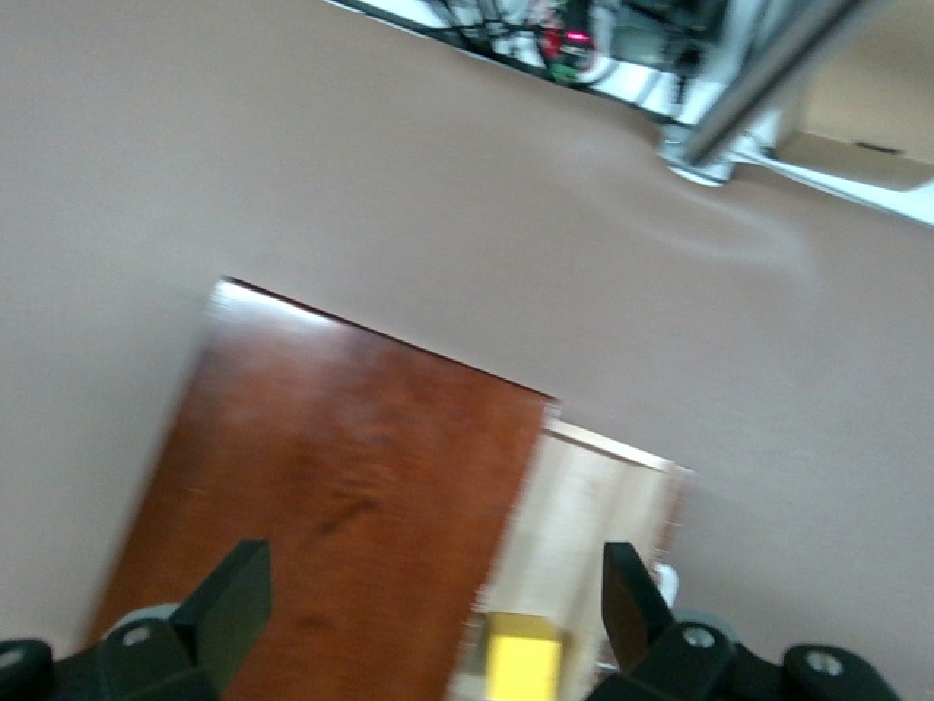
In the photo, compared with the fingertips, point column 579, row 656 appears lower.
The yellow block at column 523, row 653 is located 33.0 cm from the end effector's fingertips.
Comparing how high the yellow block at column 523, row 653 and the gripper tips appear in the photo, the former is lower.
